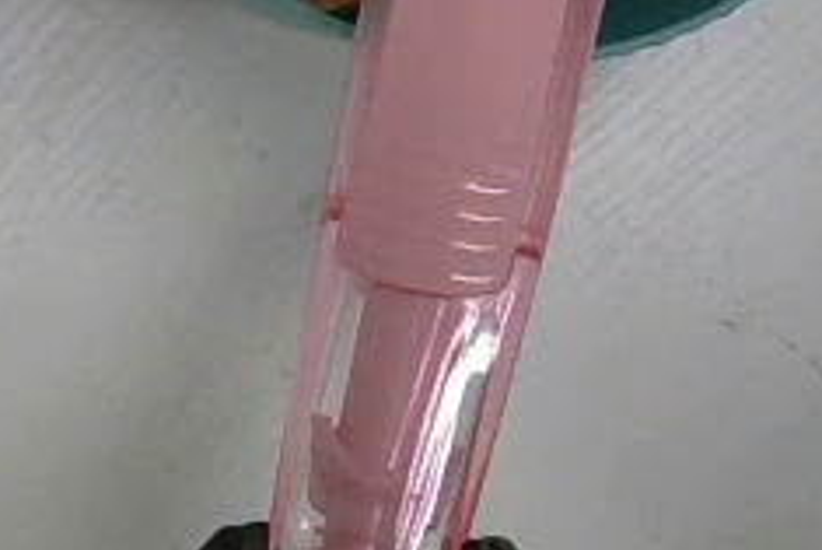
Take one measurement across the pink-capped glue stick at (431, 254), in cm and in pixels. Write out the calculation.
Physical size ≈ 2.3 cm
Endpoints: (318, 228), (536, 279)
Size in pixels = √((536 − 318)² + (279 − 228)²) = 224 px
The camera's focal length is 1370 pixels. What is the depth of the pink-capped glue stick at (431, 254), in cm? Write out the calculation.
Depth = focal length × physical size / size in pixels = 1370 × 2.3 / 224 = 14.1 cm
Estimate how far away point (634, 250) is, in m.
0.311
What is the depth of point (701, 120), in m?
0.307
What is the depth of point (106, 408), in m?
0.281
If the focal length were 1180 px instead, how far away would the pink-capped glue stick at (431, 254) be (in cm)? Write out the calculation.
Depth = focal length × physical size / size in pixels = 1180 × 2.3 / 224 = 12.1 cm
